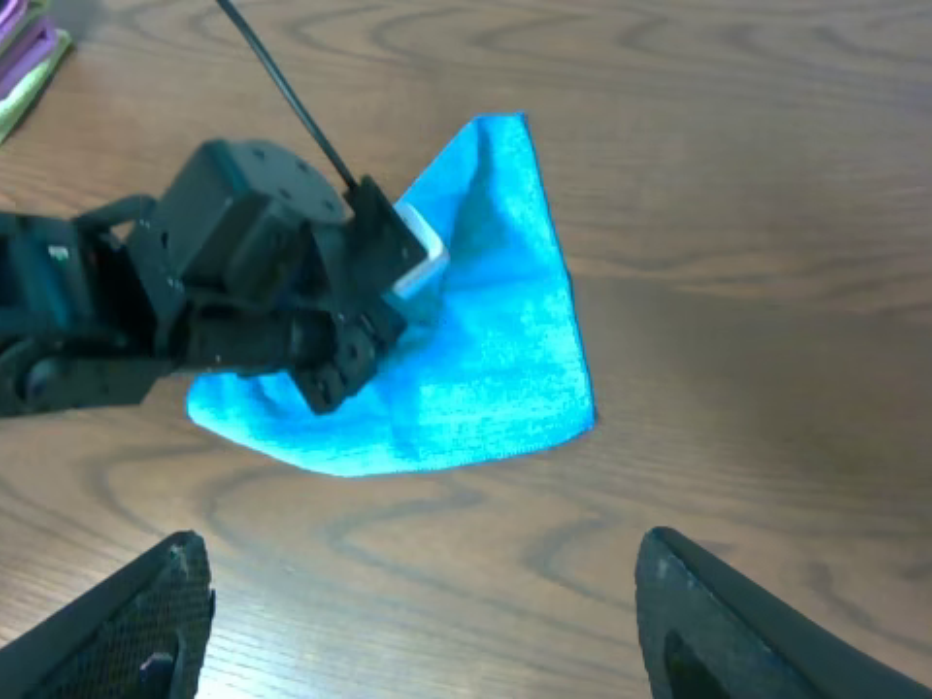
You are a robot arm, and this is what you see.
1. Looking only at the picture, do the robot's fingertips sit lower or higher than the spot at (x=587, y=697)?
The robot's fingertips are higher in the picture.
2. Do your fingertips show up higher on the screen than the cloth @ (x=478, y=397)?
No.
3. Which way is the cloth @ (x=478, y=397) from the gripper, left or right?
That's right.
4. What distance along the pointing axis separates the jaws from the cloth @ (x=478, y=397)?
Estimated 12.9 inches.
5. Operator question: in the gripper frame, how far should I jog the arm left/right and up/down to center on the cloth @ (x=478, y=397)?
You'd move 1.7 inches right and 5.9 inches down.
